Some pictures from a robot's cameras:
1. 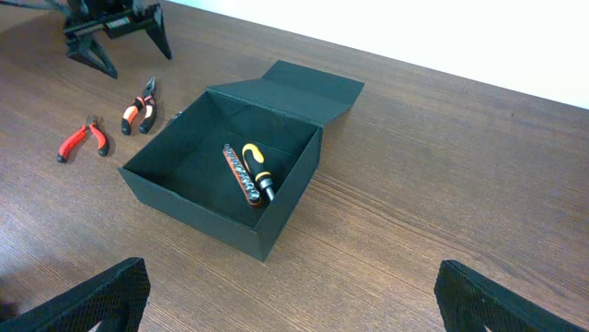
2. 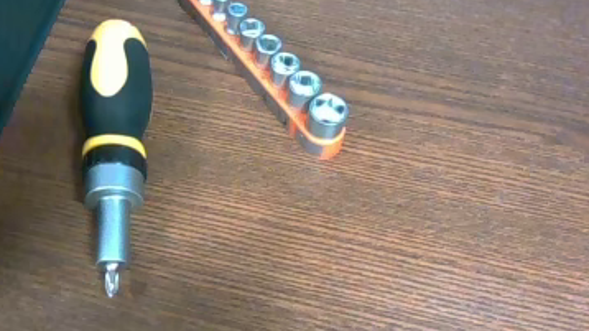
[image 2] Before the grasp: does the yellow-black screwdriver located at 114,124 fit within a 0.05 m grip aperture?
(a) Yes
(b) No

(a)

